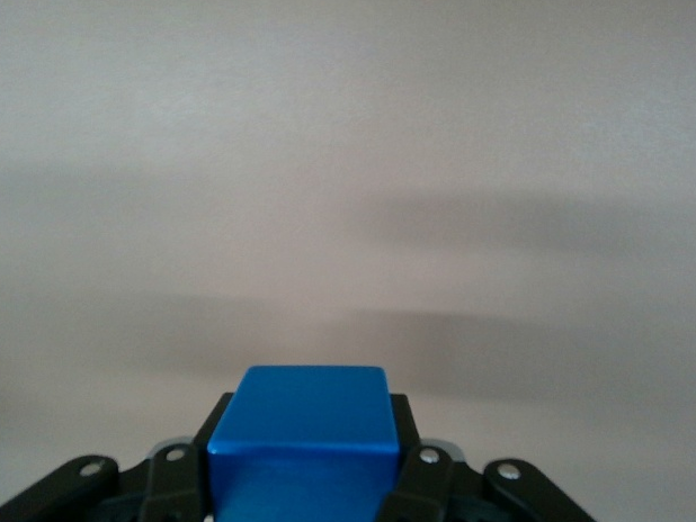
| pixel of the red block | Not in this picture |
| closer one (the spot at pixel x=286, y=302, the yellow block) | Not in frame |
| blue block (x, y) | x=304, y=449 |
